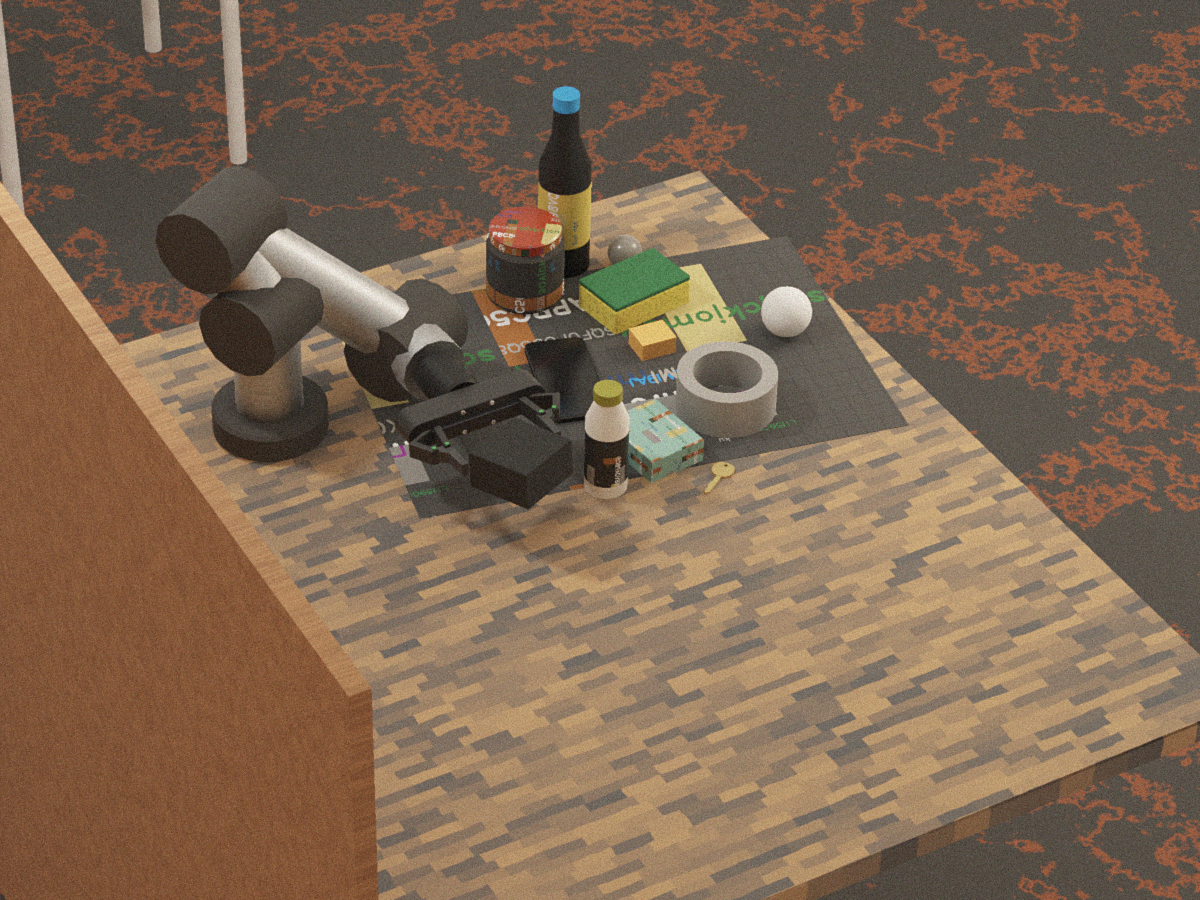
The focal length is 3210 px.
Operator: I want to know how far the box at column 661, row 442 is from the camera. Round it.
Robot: 11 feet
